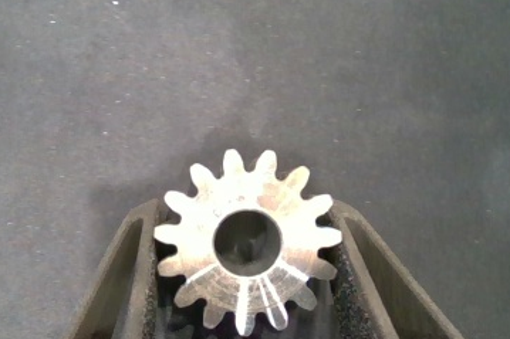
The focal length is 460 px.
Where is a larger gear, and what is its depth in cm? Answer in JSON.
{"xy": [249, 237], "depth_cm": 11.7}
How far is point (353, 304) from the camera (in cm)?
9.5
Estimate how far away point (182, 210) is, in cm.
10.4
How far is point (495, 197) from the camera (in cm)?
12.6
